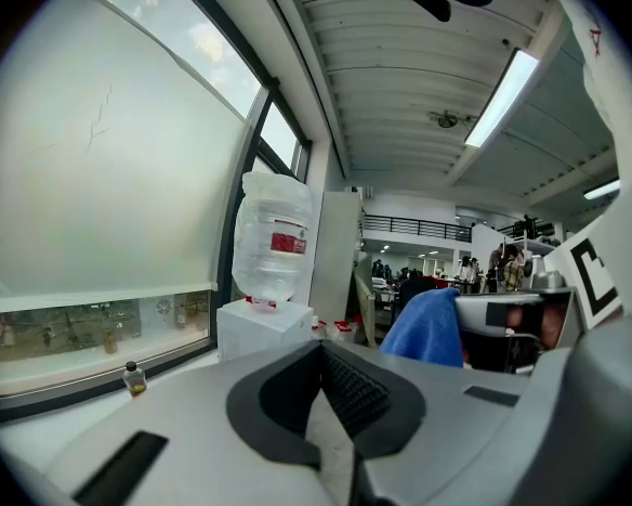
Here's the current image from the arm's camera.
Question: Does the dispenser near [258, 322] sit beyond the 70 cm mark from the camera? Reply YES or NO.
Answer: NO

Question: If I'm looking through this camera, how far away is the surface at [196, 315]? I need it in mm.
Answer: about 1002 mm

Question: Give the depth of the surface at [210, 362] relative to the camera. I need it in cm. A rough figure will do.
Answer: about 75 cm

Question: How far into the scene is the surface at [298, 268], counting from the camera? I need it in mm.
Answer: about 573 mm

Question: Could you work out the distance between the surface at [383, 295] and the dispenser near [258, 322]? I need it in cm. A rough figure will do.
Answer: about 310 cm

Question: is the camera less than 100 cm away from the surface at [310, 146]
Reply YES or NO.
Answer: NO

